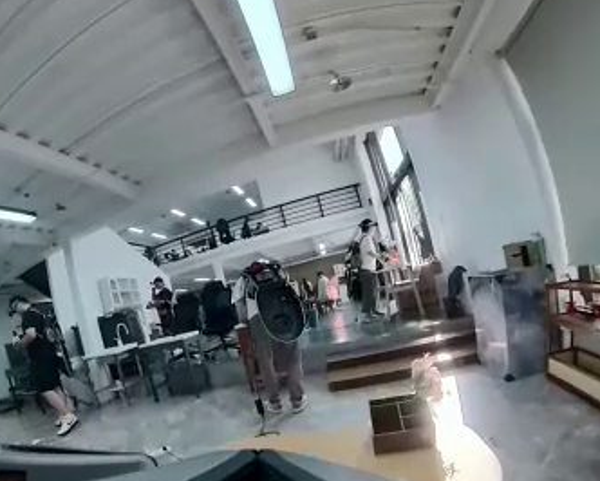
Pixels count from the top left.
Q1. From the camera's point of view, which is nearer: the spot at column 402, row 275 or the spot at column 290, row 308?
A1. The spot at column 290, row 308 is closest.

Q2. From the camera's point of view, which is nearer: the spot at column 196, row 344 or the spot at column 87, row 431?
A2. The spot at column 87, row 431 is closest.

Q3. From the camera's point of view, which is nearer: the spot at column 391, row 405 or the spot at column 217, row 344?
A3. The spot at column 391, row 405 is closest.

Q4. If I'm looking through this camera, how far away is the spot at column 100, row 178?
A4. I'd say 8.6 ft.

